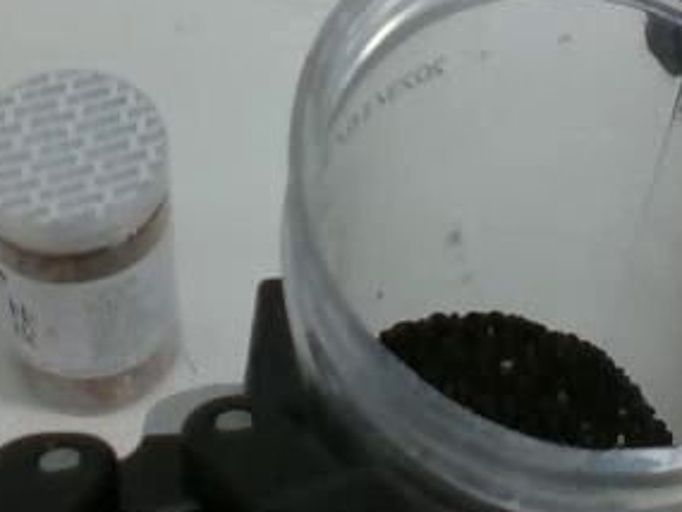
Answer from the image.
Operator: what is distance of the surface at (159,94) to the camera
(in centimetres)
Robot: 62
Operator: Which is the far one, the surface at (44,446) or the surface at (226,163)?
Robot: surface at (226,163)
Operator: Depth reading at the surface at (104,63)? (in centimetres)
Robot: 63
